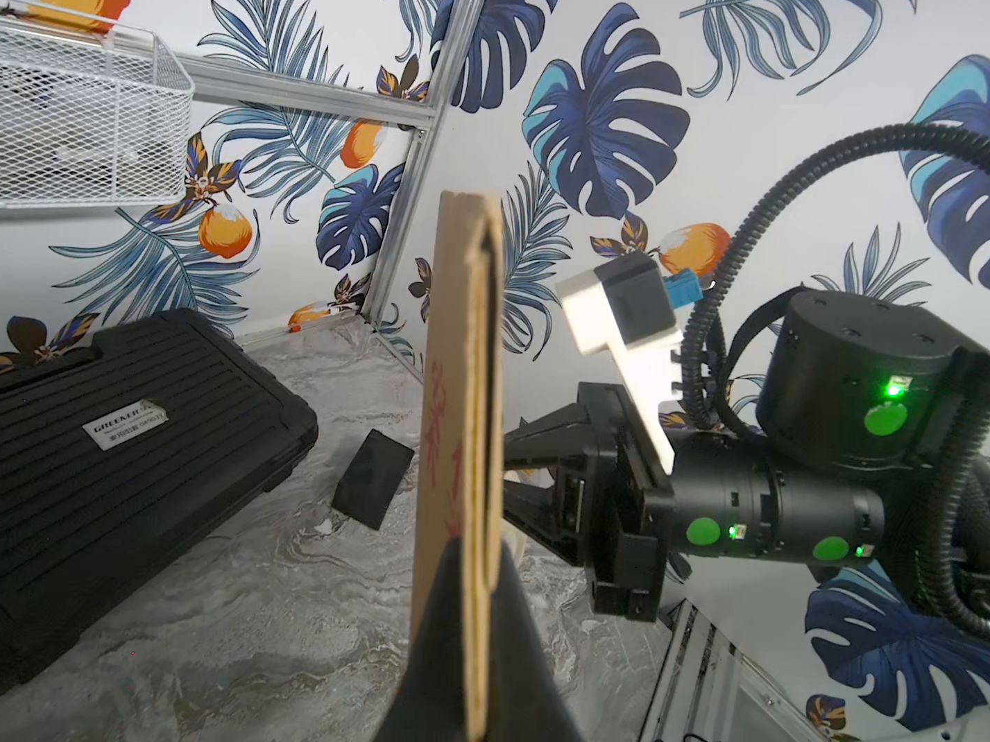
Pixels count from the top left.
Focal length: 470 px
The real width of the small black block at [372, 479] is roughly 0.069 m.
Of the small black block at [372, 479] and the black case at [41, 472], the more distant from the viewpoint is the small black block.
